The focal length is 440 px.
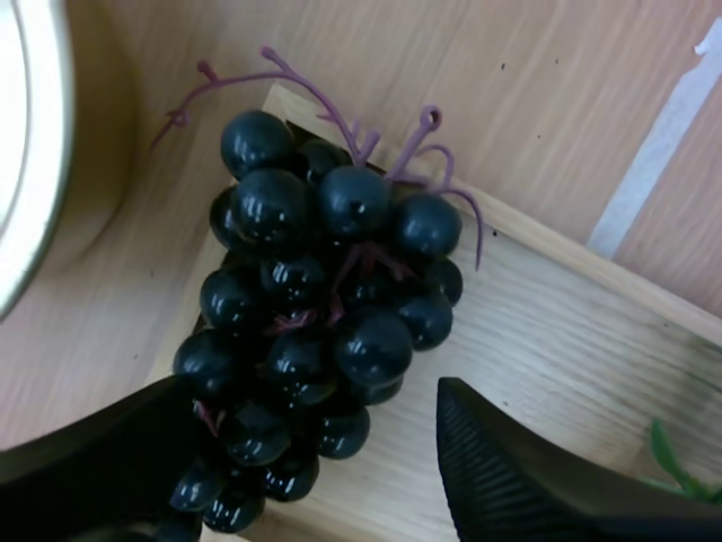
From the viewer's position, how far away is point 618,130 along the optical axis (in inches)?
6.23

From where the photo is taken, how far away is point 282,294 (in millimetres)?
120

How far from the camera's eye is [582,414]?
17.2cm

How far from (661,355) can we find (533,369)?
0.162 feet

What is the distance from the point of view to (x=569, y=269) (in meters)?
0.160

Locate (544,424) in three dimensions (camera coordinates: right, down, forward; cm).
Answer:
(7.2, 5.9, 17.3)

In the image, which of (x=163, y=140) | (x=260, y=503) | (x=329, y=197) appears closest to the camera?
(x=329, y=197)

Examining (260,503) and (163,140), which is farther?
(163,140)

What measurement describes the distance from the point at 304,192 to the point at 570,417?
0.138 meters

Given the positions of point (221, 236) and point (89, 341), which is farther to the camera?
point (89, 341)

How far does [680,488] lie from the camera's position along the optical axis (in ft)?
0.556

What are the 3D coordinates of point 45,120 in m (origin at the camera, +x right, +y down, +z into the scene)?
(-0.068, -0.033, 0.093)

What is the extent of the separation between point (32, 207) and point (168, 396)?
0.174ft

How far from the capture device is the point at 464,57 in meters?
0.154

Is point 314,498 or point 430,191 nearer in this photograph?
point 430,191

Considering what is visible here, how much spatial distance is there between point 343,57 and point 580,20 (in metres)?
0.084

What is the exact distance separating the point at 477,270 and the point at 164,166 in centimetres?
12.3

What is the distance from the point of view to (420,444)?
176 mm

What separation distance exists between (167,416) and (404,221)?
77 millimetres

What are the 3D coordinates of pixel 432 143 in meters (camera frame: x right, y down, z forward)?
(0.025, -0.048, 0.160)

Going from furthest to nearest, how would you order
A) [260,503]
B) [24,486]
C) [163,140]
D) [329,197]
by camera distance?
1. [163,140]
2. [260,503]
3. [329,197]
4. [24,486]

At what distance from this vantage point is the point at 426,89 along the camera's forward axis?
156 mm

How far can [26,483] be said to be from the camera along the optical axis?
6.2 centimetres
